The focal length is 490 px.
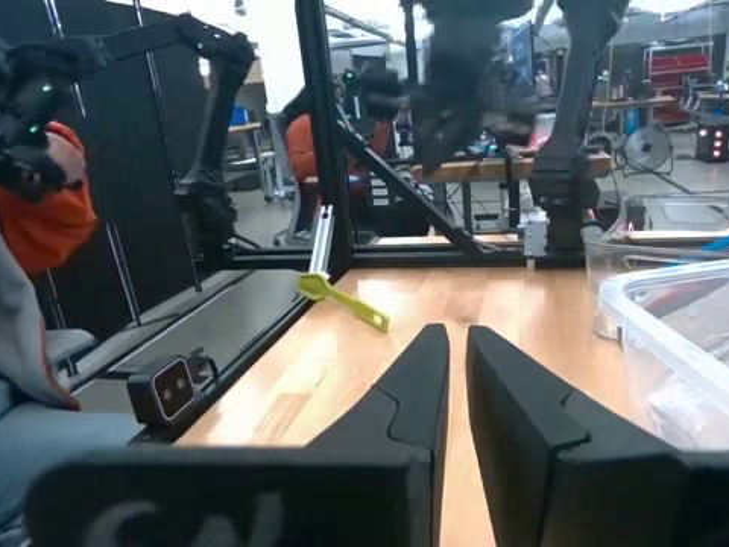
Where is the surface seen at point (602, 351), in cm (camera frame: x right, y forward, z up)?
(24.6, 48.8, -8.1)

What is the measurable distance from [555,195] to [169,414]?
1.863 feet

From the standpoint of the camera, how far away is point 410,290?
0.740 metres

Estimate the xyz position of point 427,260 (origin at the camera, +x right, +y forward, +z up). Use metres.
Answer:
(0.112, 0.863, 0.023)

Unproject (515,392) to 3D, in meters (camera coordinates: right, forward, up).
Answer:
(0.023, 0.073, -0.018)

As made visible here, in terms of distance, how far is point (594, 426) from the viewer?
0.202 ft

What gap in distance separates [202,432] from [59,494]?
1.457 feet

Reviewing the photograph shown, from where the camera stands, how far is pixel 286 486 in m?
0.035

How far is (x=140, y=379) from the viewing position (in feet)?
1.458

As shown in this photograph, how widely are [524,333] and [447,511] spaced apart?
277 millimetres

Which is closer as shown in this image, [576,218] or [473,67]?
[473,67]

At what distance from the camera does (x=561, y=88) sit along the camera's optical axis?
67.7 centimetres

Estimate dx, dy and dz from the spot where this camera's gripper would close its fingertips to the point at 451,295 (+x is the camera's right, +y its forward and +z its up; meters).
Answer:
(0.106, 0.596, -0.013)

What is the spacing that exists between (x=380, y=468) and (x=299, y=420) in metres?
0.431

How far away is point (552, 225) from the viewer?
730 millimetres

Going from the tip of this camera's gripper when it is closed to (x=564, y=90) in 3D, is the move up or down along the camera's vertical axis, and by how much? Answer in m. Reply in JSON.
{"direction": "up", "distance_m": 0.278}

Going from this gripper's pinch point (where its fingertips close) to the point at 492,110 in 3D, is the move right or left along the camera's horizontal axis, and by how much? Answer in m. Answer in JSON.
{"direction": "right", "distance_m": 0.107}

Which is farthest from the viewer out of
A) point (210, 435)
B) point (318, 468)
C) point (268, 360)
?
point (268, 360)

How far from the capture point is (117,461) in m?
0.036

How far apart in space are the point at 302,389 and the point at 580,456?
1.514 ft

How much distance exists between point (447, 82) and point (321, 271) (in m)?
0.389

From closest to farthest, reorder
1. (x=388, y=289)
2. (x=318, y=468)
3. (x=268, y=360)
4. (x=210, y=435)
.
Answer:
(x=318, y=468)
(x=210, y=435)
(x=268, y=360)
(x=388, y=289)

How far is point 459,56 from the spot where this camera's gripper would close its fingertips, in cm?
42.1

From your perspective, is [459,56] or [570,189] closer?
[459,56]

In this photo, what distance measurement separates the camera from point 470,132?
479 mm

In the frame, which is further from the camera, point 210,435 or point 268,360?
point 268,360

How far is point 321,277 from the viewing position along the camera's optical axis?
0.755 meters
